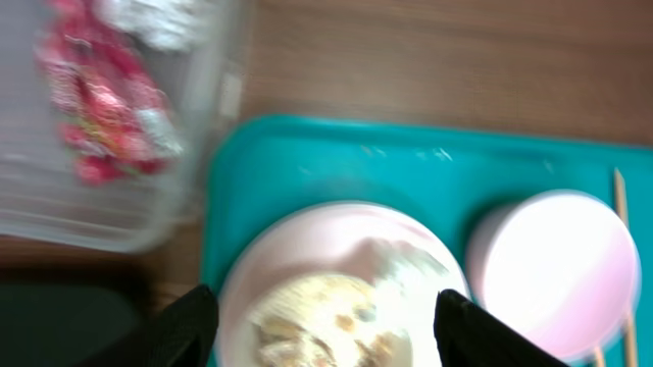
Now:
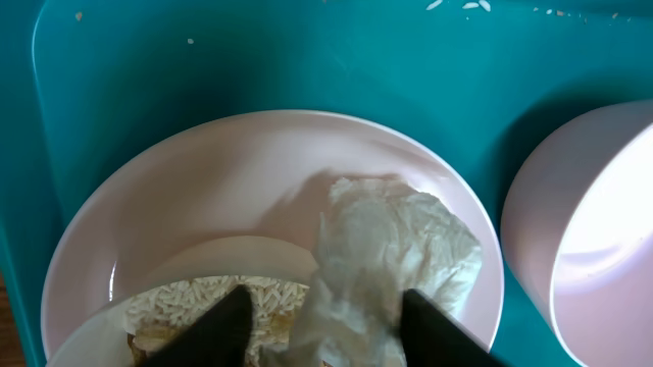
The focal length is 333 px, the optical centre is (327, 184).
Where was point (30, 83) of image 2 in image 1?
[229, 190]
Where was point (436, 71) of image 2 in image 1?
[423, 185]
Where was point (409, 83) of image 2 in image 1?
[409, 190]
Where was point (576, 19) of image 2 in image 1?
[493, 159]
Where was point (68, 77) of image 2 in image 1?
[245, 187]
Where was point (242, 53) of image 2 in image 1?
[327, 176]
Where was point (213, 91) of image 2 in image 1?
[312, 194]
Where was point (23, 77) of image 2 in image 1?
[228, 188]
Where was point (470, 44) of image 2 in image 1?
[439, 171]
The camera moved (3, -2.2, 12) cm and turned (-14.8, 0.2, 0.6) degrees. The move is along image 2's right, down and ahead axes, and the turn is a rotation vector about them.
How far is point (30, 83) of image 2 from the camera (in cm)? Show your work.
In image 1: (229, 190)
Lens distortion: small
With the camera's turn undone = (229, 190) rotated by (14.8, -0.2, -0.6) degrees = (224, 103)
Disparity in x = 224 − 30 = 194 px
Pixels from centre = 224 − 327 = -103 px
Depth = (focal length × move right − pixels from centre × move ahead) ÷ disparity = (333 × 3 − (-103) × 12) ÷ 194 = (999 − (-1236)) ÷ 194 = 2235 ÷ 194 = 11.5 cm
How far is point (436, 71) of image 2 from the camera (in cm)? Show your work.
In image 1: (423, 185)
Lens distortion: small
With the camera's turn undone = (423, 185) rotated by (14.8, -0.2, -0.6) degrees = (425, 96)
Disparity in y = 96 − 71 = 25 px
Pixels from centre = 96 − 184 = -88 px
Depth = (focal length × move down − pixels from centre × move ahead) ÷ disparity = (333 × (-2.2) − (-88) × 12) ÷ 25 = (-732.6 − (-1056)) ÷ 25 = 323.4 ÷ 25 = 12.9 cm
